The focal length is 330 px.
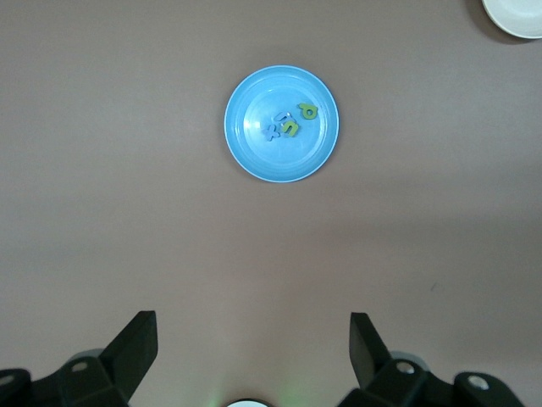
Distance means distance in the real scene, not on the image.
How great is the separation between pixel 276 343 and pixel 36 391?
627 mm

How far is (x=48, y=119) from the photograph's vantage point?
1.968 feet

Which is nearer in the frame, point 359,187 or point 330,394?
point 359,187

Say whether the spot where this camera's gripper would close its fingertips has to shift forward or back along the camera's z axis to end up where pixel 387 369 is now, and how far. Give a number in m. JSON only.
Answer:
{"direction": "back", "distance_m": 0.059}

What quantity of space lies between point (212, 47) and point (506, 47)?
0.508 meters

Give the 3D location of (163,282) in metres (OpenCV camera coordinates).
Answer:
(-0.221, 0.152, 0.657)

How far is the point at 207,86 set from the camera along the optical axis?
58.3cm

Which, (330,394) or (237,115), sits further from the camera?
(330,394)

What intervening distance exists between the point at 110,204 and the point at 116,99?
0.196 m

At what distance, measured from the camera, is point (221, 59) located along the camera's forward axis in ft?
1.884

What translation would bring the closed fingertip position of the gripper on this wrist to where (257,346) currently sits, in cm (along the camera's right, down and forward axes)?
(-2.4, 22.7, 51.6)

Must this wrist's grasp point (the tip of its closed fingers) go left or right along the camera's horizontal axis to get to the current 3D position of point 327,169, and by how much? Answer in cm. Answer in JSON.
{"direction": "right", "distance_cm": 10.9}

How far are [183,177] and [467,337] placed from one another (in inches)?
25.68

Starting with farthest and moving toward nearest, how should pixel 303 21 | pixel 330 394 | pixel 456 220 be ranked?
pixel 330 394, pixel 456 220, pixel 303 21

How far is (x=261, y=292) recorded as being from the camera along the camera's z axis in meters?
0.657

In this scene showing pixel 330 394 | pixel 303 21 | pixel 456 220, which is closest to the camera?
pixel 303 21

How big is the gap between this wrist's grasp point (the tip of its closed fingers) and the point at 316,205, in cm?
46.9

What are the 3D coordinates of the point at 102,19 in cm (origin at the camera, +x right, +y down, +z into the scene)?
(-29.9, -32.7, 56.6)

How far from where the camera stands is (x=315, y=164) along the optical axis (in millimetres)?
587

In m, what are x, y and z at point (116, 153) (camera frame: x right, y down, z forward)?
(-0.293, -0.101, 0.609)

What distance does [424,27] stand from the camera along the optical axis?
21.96 inches

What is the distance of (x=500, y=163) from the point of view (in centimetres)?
59.8

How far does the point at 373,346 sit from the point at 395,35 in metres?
0.588

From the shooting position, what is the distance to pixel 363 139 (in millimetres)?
596

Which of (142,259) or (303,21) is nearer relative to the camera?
(303,21)

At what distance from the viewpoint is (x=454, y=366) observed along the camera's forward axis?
680 millimetres

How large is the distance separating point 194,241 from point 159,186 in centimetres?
12.4
